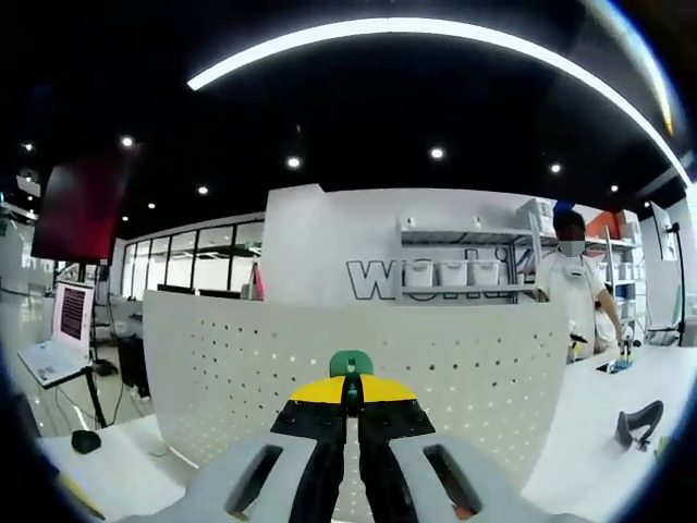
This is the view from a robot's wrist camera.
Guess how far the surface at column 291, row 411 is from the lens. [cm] 6.9 cm
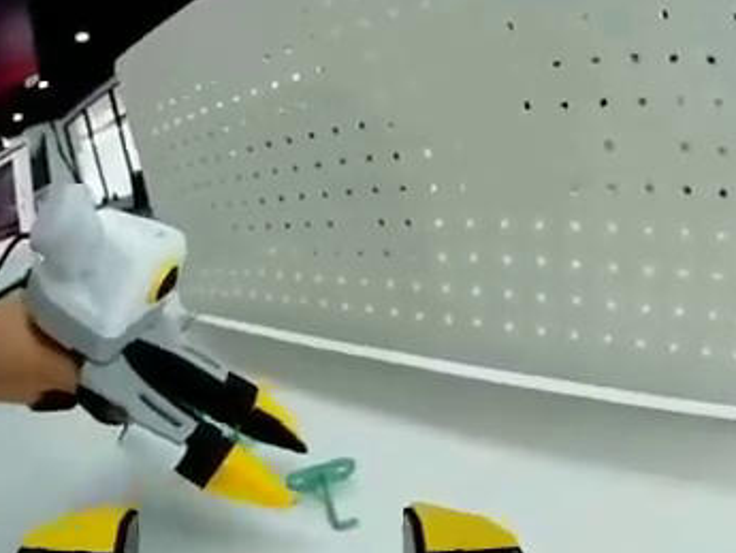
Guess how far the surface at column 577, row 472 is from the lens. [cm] 23.9 cm
